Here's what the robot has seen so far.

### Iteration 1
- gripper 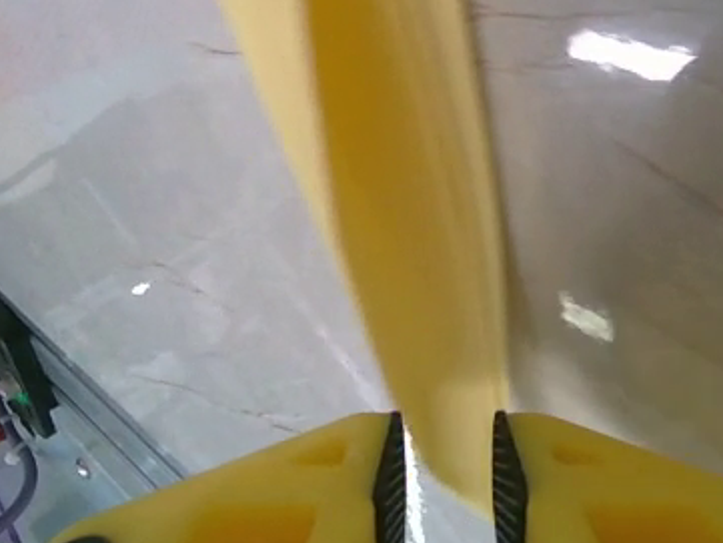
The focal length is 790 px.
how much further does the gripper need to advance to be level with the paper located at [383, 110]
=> 22 mm.
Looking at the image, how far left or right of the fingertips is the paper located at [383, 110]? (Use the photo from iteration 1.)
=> Left: 8 mm.

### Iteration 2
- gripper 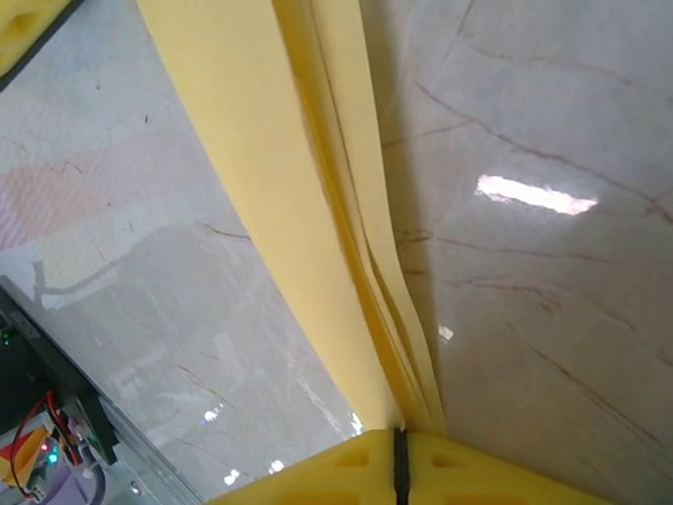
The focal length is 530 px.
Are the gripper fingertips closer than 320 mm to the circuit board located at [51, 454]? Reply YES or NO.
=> NO.
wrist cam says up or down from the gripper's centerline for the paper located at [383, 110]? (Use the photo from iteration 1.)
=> Up.

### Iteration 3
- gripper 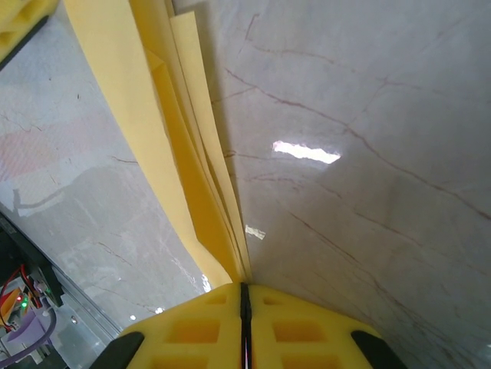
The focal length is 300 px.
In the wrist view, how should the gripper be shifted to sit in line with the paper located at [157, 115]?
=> Left: 22 mm; up: 55 mm.
